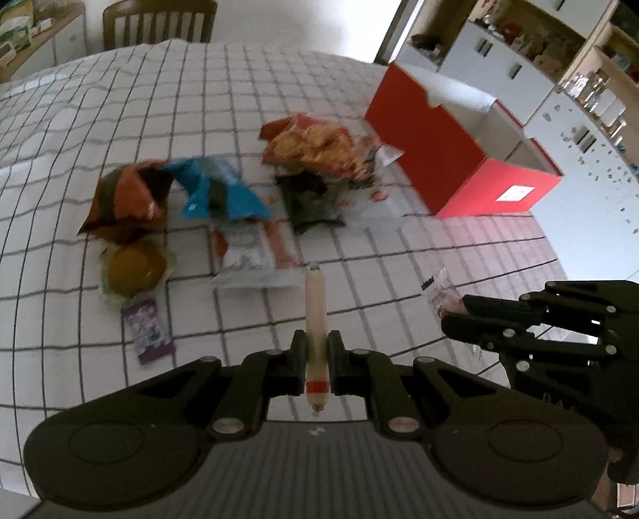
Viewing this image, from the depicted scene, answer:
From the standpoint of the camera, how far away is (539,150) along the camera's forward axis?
398 millimetres

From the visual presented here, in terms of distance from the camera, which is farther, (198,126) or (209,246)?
(198,126)

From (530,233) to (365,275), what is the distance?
366 mm

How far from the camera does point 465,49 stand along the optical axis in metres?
1.780

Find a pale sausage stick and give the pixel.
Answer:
(316,315)

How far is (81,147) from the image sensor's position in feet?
0.830

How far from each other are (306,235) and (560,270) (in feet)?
1.532

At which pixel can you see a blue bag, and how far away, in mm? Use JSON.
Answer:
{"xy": [220, 192], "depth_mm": 202}

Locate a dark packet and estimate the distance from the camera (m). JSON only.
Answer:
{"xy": [312, 204], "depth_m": 0.265}

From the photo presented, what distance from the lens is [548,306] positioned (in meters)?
0.153

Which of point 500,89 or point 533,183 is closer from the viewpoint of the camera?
point 533,183

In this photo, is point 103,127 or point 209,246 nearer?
point 209,246

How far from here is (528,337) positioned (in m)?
0.129

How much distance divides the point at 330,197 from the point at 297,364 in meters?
0.210

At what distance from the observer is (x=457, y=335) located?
167mm

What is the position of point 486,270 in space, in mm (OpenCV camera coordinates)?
(214, 4, 334)

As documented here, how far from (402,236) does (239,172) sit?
187mm

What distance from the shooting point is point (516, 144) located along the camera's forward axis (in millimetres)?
441

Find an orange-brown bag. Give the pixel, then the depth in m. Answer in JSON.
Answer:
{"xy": [128, 196], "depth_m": 0.185}

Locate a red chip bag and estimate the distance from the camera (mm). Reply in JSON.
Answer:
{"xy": [316, 144], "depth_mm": 259}

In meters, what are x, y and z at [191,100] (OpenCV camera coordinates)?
(-0.174, -0.232, 0.344)

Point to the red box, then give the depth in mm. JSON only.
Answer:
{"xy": [431, 156], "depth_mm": 329}

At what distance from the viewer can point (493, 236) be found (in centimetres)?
37.4
